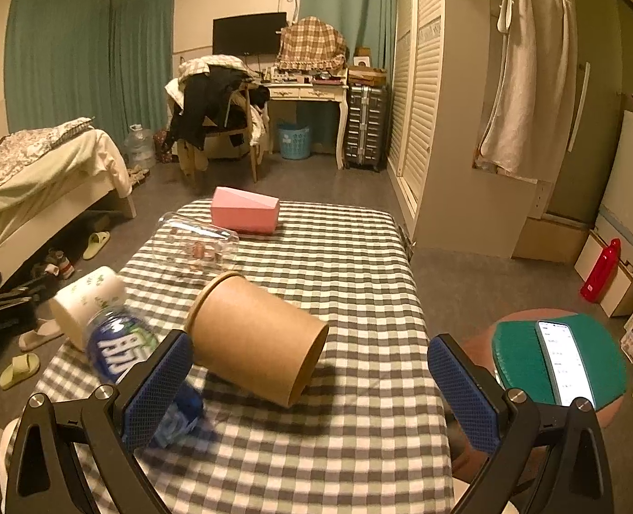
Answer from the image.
**Question:** What distance is the spot at (x=503, y=242) from the camera at?
**Answer:** 48.7in

**Question:** Say the depth of the spot at (x=342, y=274).
**Answer:** 13.6in

**Question:** Where along the depth axis is the spot at (x=294, y=426), counting from the camera?
**Answer:** 7.4in

**Question:** need distance the spot at (x=311, y=95) to the spot at (x=294, y=426)
**Answer:** 87.2in

**Question:** Range to the spot at (x=86, y=174)?
**Answer:** 40.0in

**Question:** Depth reading at the spot at (x=389, y=176)?
**Answer:** 84.8in

